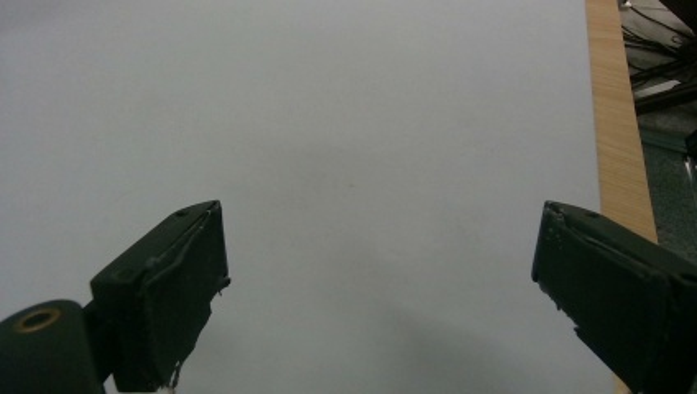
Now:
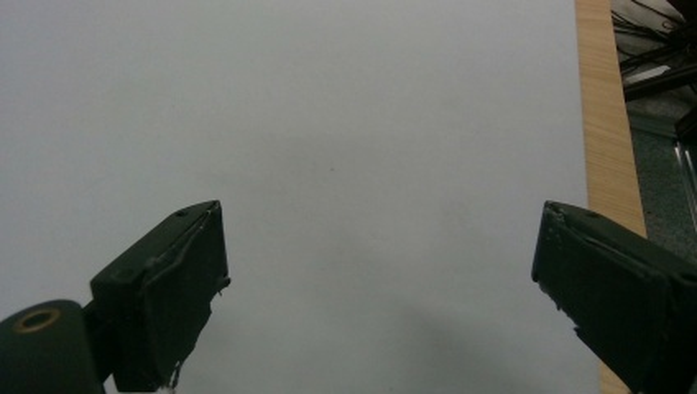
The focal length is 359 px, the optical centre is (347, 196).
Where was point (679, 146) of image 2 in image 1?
[689, 161]
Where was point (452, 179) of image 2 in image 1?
[468, 196]
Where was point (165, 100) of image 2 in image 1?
[190, 115]
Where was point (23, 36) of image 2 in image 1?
[58, 52]
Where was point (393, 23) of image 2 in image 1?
[409, 42]
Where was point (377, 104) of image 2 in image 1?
[394, 121]
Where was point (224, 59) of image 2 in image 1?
[246, 75]
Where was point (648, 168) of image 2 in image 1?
[658, 182]
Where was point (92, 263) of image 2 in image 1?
hidden
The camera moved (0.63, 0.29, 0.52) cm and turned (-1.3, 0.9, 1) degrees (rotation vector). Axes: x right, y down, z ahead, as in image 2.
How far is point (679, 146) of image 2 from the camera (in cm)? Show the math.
Same point in image 1: (689, 161)
Lens distortion: small
Corrected for the turn = (689, 161) rotated by (1.3, -0.9, -1) degrees = (679, 147)
Disparity in y = 147 − 146 = 1 px, too small to triangulate
Depth ≈ 111.2 cm
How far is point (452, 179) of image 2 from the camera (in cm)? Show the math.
Same point in image 1: (468, 196)
Lens distortion: small
Corrected for the turn = (468, 196) rotated by (1.3, -0.9, -1) degrees = (462, 186)
Disparity in x = 462 − 452 = 10 px
Pixels from centre = 462 − 347 = 115 px
Depth = (focal length × move right − pixels from centre × move ahead) / disparity = (359 × 0.63 − 115 × 0.52) / 10 = (226.17 − 59.8) / 10 = 166.37 / 10 = 16.6 cm
